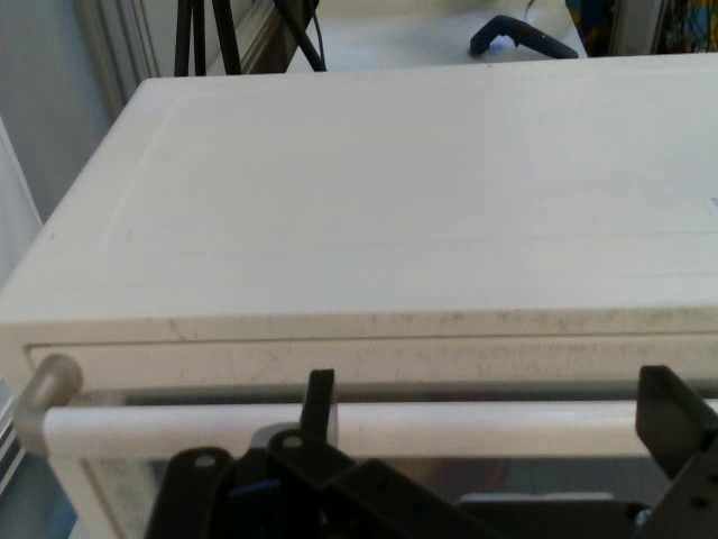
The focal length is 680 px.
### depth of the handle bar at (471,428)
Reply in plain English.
About 29.0 cm from the camera.

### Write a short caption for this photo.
Gripper at a white appliance's handle

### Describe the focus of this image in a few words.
Slightly soft and blurry

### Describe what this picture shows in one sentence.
Black gripper fingers are positioned in front of a white, oven-like appliance with a horizontal handle bar across its front, with dark poles and a white surface holding a dark object behind it.

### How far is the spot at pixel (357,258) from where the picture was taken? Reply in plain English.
Maybe 35.4 cm.

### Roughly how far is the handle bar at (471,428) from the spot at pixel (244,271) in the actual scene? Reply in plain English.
Around 14.1 cm.

